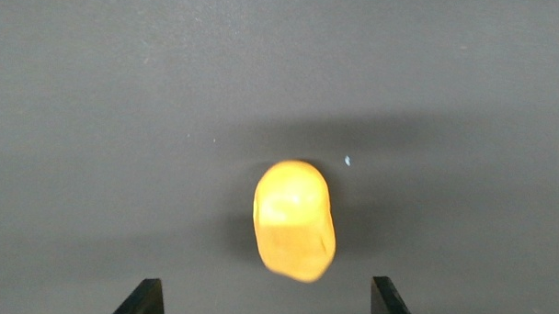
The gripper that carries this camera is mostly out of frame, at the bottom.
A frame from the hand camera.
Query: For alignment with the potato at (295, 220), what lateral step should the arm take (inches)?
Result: 0.5 in right
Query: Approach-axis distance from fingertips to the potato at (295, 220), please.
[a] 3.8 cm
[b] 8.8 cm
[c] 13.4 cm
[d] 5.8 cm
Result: [b]
